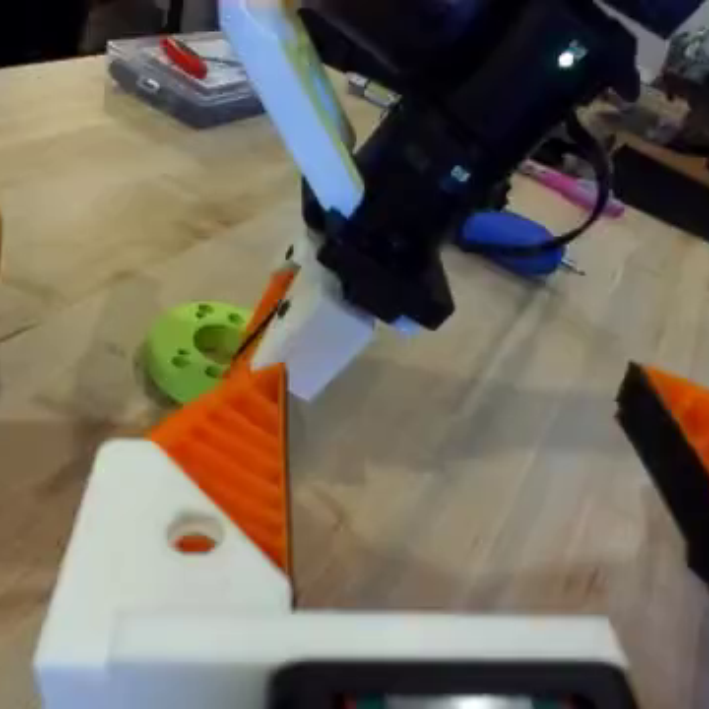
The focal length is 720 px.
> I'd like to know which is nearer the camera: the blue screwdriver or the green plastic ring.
The green plastic ring.
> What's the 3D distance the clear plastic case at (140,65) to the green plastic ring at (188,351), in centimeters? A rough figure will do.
44 centimetres.
